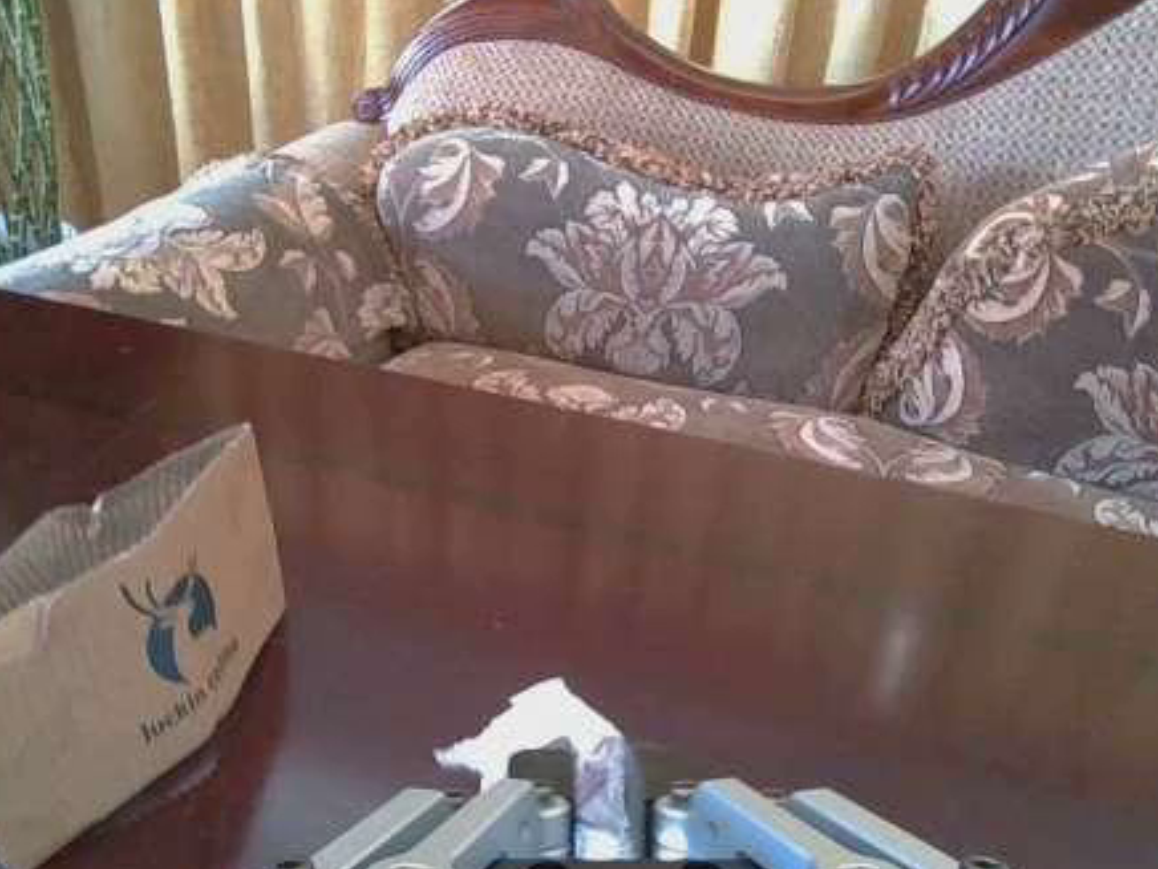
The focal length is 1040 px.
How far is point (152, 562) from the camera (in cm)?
22.4
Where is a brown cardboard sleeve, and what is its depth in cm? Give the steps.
Pixel: (96, 644)
Endpoints: (29, 530), (205, 740)
Size in pixels = sqrt((205 - 29)^2 + (740 - 530)^2) = 274 px
True size ≈ 6.2 cm
Distance = focal length * true size / size in pixels = 1040 * 6.2 / 274 = 23.5 cm
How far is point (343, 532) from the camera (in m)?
0.32
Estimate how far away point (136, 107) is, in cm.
230.8
